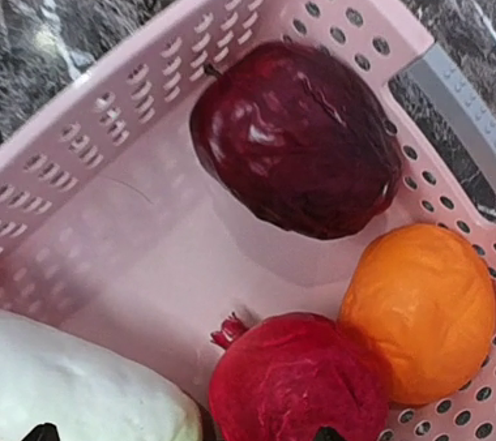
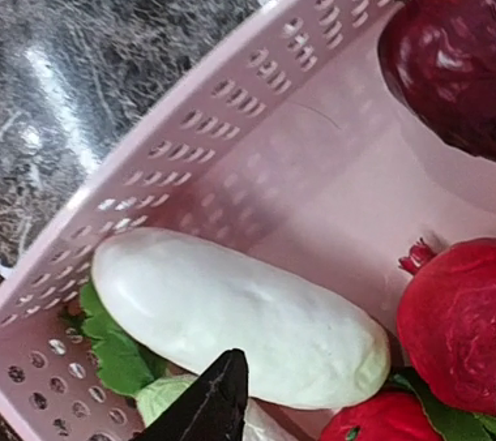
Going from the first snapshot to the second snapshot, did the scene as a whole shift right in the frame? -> Yes.
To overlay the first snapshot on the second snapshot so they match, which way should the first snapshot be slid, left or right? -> Right.
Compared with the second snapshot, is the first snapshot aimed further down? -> No.
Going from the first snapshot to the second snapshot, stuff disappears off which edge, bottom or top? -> Top.
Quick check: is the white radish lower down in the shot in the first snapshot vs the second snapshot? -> Yes.
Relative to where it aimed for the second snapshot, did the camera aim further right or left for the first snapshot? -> Right.
